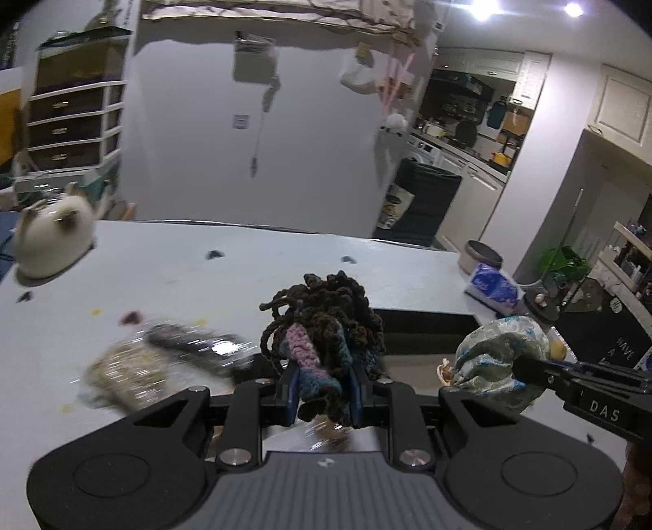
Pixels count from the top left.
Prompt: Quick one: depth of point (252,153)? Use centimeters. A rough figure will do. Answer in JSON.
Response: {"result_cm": 105}

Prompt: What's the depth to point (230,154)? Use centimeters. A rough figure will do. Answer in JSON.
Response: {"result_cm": 103}

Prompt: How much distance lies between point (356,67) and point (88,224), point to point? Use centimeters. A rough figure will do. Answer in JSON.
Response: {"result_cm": 102}

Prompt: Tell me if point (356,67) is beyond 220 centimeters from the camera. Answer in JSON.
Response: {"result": false}

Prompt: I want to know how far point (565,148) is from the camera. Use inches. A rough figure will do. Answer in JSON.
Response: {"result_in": 48}

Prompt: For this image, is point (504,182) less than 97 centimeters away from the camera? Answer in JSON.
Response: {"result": false}

